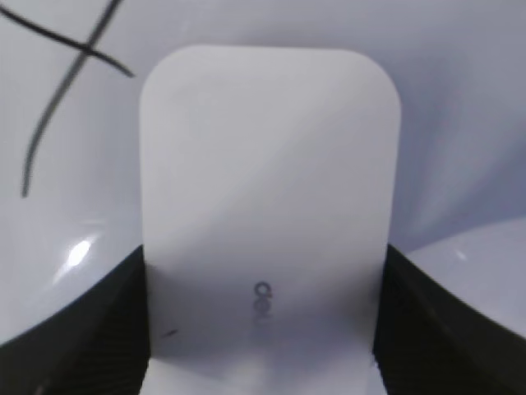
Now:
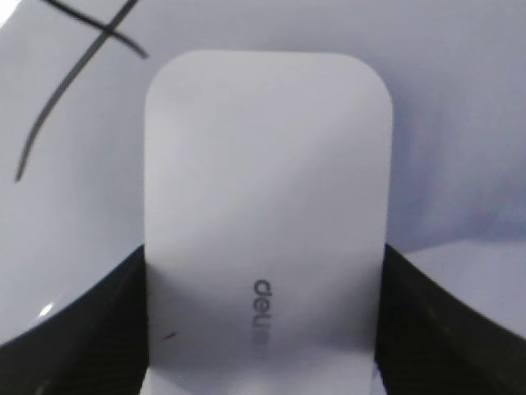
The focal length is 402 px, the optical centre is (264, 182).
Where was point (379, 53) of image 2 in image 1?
[403, 56]
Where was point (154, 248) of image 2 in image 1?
moved
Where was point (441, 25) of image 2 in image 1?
[477, 24]
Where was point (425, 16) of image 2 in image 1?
[459, 14]
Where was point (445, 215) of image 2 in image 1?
[465, 227]
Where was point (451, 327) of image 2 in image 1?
on the gripper
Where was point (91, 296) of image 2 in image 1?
on the gripper
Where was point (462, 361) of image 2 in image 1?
on the gripper
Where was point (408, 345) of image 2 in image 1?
on the gripper
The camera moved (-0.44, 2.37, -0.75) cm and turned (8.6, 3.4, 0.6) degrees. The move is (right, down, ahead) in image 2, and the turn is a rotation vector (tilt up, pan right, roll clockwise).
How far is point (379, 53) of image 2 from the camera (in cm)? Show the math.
Same point in image 1: (403, 56)
Lens distortion: small
Without the rotation = (403, 56) rotated by (-8.6, -3.4, -0.6) degrees = (372, 120)
Parallax in y = 120 - 53 = 67 px
Pixels from centre = 120 - 182 = -62 px
Depth = (focal length × move down - pixels from centre × move ahead) / parallax = (402 × 2.37 - (-62) × (-0.75)) / 67 = (952.74 - 46.5) / 67 = 906.24 / 67 = 13.5 cm
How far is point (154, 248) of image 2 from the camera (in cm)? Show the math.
Same point in image 1: it moved, so can't triangulate
Estimated depth ≈ 10.3 cm
